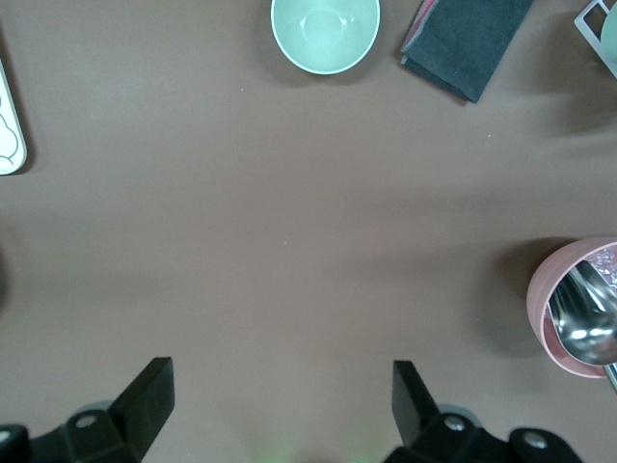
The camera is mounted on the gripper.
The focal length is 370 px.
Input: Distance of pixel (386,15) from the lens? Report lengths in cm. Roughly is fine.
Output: 46 cm
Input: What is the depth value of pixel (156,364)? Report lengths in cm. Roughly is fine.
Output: 14 cm
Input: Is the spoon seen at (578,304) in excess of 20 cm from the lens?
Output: Yes
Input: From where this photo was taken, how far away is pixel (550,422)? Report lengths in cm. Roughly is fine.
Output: 64 cm
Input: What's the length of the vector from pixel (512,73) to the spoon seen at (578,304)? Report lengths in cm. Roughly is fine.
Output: 33 cm
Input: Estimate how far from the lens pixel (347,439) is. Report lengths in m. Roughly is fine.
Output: 0.64 m
